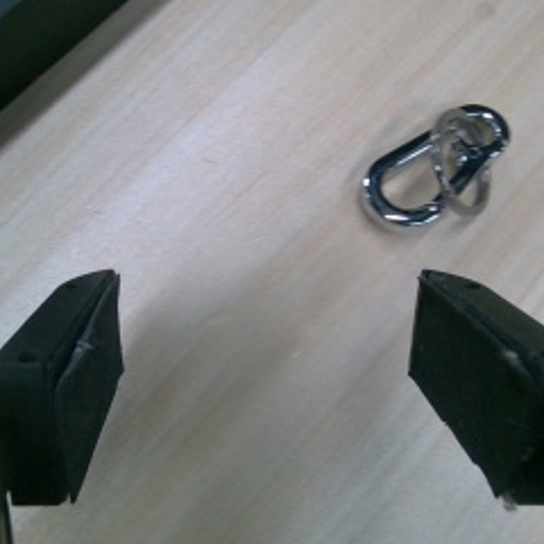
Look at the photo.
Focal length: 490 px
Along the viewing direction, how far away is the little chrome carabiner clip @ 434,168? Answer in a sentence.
Relative to the camera, the little chrome carabiner clip @ 434,168 sits at a depth of 14.4 cm.
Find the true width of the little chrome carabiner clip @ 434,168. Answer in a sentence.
Side to side, the width of the little chrome carabiner clip @ 434,168 is about 2.8 cm.
